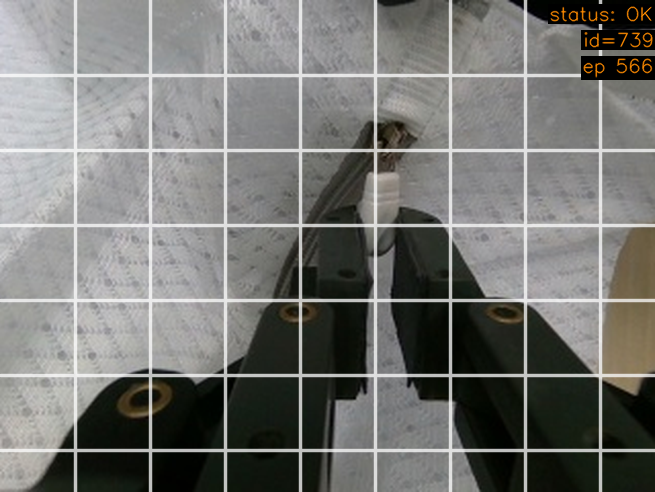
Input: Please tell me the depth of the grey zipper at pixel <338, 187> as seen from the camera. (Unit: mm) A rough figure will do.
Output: ~137 mm
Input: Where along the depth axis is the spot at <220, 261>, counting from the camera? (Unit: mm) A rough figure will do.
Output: ~164 mm
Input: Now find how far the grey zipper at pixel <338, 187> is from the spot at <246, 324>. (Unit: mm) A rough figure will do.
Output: ~60 mm
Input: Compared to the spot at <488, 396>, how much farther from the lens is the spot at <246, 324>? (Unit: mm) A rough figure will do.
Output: ~89 mm
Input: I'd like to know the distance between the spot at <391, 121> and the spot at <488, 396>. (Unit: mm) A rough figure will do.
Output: ~86 mm
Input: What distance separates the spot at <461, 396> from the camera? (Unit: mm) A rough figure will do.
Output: ~79 mm
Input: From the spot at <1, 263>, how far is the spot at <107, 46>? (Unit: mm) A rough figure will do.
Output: ~103 mm
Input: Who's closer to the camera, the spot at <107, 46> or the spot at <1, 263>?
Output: the spot at <1, 263>
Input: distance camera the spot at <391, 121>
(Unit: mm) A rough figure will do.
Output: ~130 mm
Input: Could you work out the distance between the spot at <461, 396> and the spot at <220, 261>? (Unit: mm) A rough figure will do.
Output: ~108 mm
